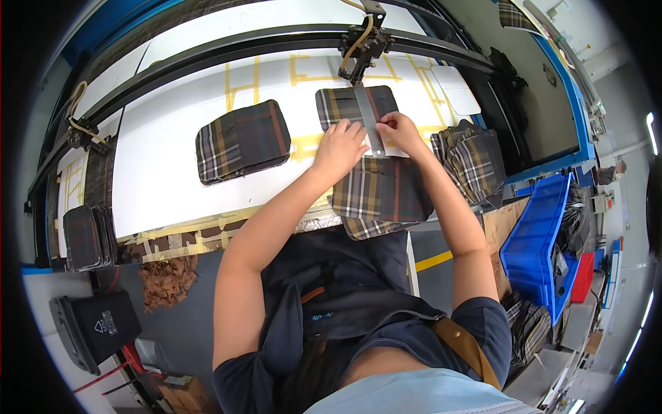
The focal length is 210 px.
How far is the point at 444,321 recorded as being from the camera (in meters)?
0.255

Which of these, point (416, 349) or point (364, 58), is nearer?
point (416, 349)

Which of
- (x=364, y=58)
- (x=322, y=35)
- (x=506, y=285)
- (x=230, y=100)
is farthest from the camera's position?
(x=506, y=285)

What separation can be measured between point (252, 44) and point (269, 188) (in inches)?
11.37

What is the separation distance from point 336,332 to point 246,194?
29.7 cm

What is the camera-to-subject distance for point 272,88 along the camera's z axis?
42.8 centimetres

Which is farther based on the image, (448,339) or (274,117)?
(274,117)

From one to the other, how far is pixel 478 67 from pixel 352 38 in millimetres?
410

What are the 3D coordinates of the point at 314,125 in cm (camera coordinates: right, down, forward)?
(-5.8, -17.2, 43.2)

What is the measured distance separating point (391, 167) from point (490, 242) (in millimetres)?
411

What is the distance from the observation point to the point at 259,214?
339 mm

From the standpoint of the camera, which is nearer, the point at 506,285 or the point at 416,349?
the point at 416,349

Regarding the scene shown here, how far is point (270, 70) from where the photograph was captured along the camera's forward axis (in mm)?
433

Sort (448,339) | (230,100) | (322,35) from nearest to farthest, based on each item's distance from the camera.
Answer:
1. (448,339)
2. (322,35)
3. (230,100)

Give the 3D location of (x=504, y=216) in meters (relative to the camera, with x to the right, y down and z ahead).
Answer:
(0.547, 0.037, 0.558)

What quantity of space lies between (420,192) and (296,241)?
1.349ft

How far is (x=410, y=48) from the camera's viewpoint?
36.7 cm

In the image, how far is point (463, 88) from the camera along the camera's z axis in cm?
53.9

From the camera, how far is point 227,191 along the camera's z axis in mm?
377

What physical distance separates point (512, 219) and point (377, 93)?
62.0 centimetres

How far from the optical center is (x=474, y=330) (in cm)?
20.4

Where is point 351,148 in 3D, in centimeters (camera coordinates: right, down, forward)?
(2.0, -11.1, 40.0)

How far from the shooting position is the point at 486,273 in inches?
11.74
